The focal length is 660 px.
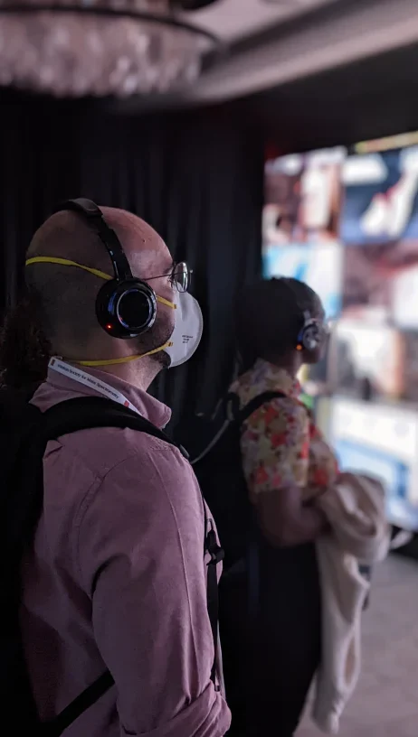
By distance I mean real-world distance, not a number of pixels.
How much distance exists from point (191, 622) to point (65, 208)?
474mm

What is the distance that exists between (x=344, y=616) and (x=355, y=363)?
6.30ft

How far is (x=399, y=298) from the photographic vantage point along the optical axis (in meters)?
3.03

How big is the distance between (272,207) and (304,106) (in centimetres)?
82

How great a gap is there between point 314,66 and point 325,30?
18cm

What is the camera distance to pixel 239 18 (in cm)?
292

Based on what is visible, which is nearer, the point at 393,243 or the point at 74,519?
the point at 74,519

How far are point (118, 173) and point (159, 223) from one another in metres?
1.17

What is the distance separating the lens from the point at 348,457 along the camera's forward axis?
332 centimetres

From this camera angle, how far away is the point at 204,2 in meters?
1.78

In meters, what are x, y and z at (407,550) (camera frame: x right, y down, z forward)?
(0.98, 0.90, 3.25)

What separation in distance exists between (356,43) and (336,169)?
0.55m

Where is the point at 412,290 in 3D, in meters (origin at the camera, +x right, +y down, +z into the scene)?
(0.92, -0.35, 2.98)

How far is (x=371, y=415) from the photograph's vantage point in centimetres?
319

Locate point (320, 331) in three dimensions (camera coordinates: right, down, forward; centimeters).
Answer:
(18, -6, 105)

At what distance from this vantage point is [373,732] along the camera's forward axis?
6.37 ft

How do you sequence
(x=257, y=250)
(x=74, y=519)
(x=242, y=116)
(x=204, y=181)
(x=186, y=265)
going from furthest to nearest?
(x=242, y=116)
(x=204, y=181)
(x=257, y=250)
(x=186, y=265)
(x=74, y=519)

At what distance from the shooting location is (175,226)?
1061mm

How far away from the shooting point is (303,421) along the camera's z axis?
1178mm

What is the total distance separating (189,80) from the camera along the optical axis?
3248mm

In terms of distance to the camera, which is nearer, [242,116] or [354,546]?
[354,546]

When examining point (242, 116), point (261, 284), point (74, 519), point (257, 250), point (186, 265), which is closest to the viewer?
point (74, 519)

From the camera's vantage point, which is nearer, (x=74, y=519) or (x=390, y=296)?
(x=74, y=519)
